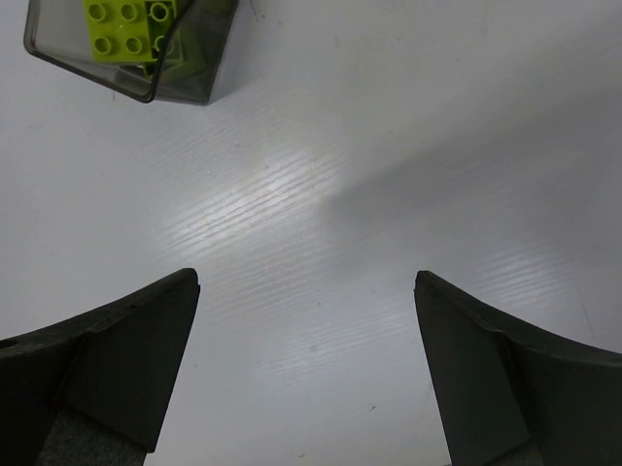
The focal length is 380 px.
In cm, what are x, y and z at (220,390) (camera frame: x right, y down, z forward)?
(-7.9, 12.8, 30.1)

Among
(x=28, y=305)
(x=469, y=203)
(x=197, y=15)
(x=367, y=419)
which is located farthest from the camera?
(x=28, y=305)

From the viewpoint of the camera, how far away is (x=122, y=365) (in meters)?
0.094

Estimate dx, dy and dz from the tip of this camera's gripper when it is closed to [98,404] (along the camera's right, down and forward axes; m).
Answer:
(-0.044, 0.020, -0.064)

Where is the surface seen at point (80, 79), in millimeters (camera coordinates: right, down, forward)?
(-170, -107, 267)

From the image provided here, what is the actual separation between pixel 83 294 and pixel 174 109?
0.565ft

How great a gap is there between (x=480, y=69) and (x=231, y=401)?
0.957 ft

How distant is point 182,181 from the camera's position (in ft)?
0.880

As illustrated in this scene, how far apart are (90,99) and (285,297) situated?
0.198 meters

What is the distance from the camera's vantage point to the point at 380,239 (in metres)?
0.248

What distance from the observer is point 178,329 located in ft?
0.428

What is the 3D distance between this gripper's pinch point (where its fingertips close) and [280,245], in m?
0.116

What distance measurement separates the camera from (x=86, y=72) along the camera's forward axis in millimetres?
197

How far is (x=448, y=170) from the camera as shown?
23.0cm

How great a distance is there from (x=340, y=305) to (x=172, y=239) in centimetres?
13.2

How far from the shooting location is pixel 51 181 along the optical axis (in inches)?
11.44

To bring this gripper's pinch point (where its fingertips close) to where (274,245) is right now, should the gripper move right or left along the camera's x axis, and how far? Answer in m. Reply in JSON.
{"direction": "left", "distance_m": 0.025}

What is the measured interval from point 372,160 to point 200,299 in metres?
0.162

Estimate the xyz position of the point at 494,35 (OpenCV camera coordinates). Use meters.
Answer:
(0.097, -0.109, 0.210)

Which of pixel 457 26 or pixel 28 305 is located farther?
pixel 28 305

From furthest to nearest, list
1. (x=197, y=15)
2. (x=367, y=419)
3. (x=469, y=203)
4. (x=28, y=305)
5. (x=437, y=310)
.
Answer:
(x=28, y=305) > (x=367, y=419) > (x=469, y=203) > (x=197, y=15) > (x=437, y=310)

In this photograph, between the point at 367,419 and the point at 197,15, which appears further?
the point at 367,419

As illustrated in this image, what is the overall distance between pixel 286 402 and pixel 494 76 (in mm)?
264

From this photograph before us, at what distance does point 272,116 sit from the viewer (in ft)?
0.804

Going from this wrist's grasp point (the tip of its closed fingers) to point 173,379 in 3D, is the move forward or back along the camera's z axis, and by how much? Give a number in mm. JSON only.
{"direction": "back", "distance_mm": 22}

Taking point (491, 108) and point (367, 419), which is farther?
point (367, 419)

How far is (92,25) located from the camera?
202mm
